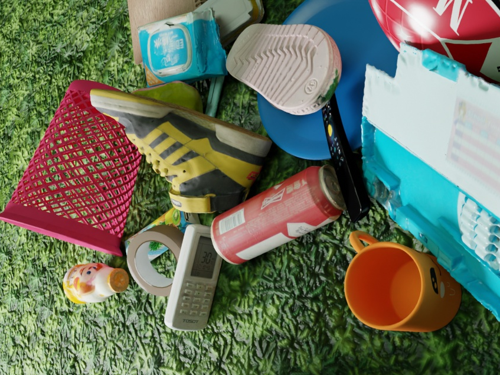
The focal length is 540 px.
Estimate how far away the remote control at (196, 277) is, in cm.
70.3
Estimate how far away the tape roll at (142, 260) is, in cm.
73.7
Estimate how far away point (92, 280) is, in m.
0.791
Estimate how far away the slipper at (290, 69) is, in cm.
64.2
